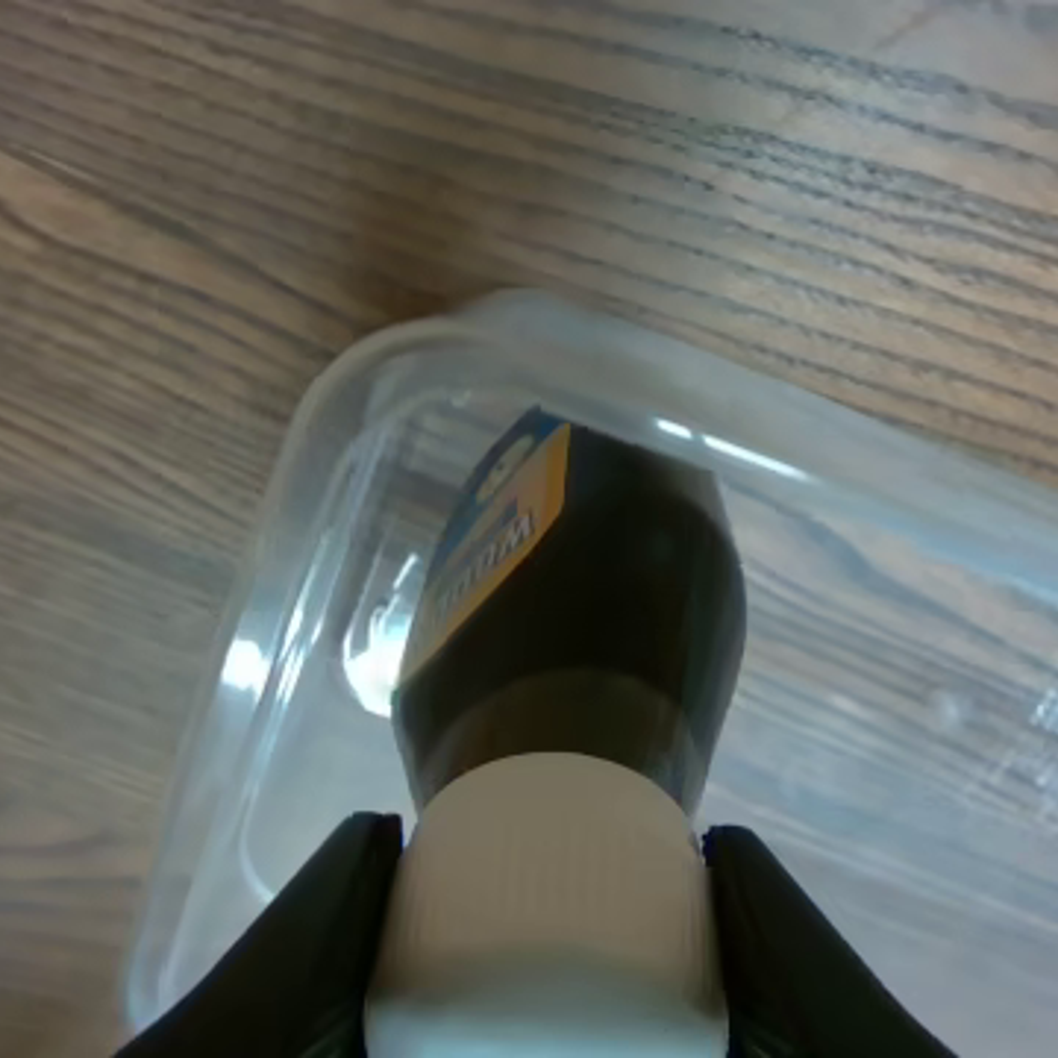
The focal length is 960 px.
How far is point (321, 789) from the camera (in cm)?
25.0
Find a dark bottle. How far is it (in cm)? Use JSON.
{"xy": [577, 633], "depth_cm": 10.4}
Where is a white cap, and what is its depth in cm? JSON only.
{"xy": [551, 941], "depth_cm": 7.0}
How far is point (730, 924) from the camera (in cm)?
7.7
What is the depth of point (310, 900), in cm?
7.4
